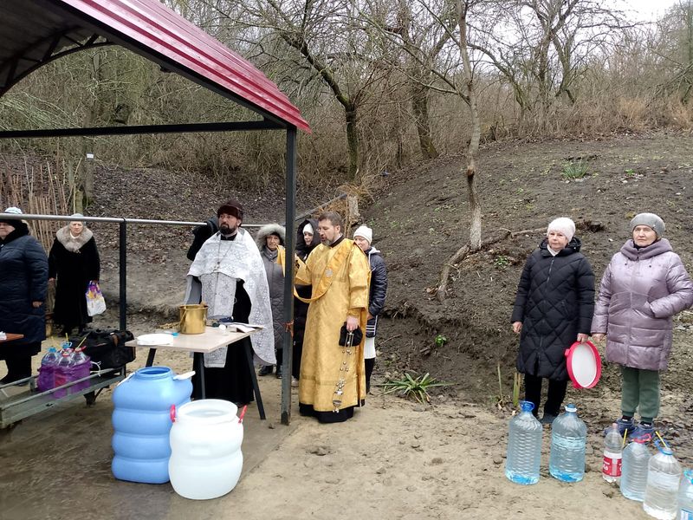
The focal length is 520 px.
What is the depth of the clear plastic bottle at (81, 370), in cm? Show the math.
Opposite edges: (80, 348), (80, 390)
Physical size ≈ 31.8 cm
Size in pixels = 390 - 348 = 42 px
Depth = focal length * physical size / size in pixels = 520 * 31.8 / 42 = 393.7 cm
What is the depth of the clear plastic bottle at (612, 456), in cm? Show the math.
Opposite edges: (614, 422), (610, 482)
Physical size ≈ 38.5 cm
Size in pixels = sqrt((614 - 610)^2 + (482 - 422)^2) = 60 px
Depth = focal length * physical size / size in pixels = 520 * 38.5 / 60 = 333.7 cm
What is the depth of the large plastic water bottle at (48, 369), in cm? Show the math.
Opposite edges: (49, 348), (44, 391)
Physical size ≈ 30.9 cm
Size in pixels = sqrt((49 - 44)^2 + (391 - 348)^2) = 43 px
Depth = focal length * physical size / size in pixels = 520 * 30.9 / 43 = 373.7 cm
